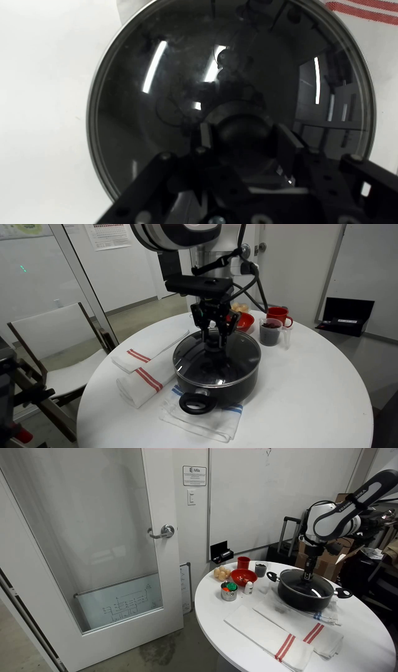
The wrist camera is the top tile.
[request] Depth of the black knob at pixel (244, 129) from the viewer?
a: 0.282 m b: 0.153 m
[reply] b
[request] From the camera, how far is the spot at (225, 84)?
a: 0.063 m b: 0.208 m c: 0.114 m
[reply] b
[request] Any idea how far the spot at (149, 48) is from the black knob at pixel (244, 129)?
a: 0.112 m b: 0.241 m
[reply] a
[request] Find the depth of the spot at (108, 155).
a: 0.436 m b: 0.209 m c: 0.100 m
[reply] b
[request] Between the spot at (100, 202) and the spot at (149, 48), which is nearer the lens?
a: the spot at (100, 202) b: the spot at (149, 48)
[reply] b
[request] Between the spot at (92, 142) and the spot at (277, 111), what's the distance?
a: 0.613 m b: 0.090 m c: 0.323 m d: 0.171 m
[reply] d
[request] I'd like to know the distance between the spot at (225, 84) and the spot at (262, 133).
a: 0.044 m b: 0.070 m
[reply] b
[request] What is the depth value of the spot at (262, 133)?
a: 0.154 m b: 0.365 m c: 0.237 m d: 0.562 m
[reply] a
